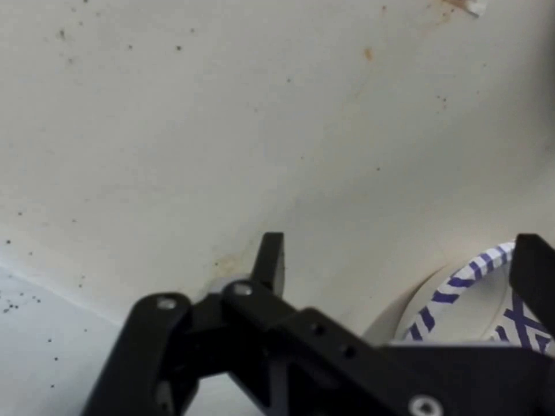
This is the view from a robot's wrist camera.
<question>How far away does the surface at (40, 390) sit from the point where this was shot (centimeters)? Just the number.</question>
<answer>18.2</answer>
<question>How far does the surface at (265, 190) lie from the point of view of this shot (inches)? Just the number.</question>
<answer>7.4</answer>
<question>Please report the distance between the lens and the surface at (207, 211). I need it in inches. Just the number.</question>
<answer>7.1</answer>
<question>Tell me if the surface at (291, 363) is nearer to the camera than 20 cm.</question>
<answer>yes</answer>
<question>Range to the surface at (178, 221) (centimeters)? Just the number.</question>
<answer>17.8</answer>
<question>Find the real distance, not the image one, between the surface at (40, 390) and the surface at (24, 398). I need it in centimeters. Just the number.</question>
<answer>0.6</answer>
